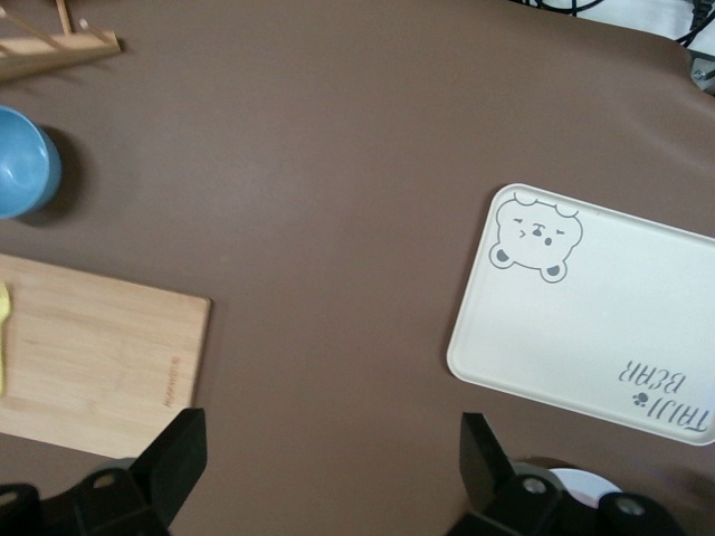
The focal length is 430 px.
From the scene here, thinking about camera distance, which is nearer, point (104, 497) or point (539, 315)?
point (104, 497)

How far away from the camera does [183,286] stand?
22.80 inches

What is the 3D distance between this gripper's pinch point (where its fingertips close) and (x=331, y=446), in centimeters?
45.6

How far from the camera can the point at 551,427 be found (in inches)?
22.77

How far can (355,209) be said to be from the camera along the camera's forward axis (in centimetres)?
57.2

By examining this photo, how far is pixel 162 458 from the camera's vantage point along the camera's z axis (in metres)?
0.117

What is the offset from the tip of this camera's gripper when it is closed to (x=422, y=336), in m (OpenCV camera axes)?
(0.093, 0.023, 0.413)

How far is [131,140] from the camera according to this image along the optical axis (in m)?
0.572

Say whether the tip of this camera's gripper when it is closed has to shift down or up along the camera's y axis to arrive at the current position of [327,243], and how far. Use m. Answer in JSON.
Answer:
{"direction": "up", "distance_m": 0.100}

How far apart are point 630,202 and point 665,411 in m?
0.282

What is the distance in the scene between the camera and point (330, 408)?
0.583 metres

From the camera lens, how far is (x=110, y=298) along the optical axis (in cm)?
57.0

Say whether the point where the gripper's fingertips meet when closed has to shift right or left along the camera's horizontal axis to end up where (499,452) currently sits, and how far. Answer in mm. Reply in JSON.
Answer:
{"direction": "right", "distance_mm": 50}

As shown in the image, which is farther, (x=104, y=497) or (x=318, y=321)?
(x=318, y=321)

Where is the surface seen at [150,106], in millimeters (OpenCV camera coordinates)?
(-279, -221, 570)

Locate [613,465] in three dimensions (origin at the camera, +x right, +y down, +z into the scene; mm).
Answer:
(341, 259, 578)

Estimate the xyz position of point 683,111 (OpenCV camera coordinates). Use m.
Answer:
(0.419, -0.210, 0.558)

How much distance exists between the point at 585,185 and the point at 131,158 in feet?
1.979

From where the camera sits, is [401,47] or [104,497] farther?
[401,47]

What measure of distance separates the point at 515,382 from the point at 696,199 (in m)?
0.338

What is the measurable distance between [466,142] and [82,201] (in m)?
0.518

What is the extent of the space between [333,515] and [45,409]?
416 mm

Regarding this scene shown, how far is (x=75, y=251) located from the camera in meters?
0.580

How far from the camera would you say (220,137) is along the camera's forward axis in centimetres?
57.0

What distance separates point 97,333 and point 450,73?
1.899ft
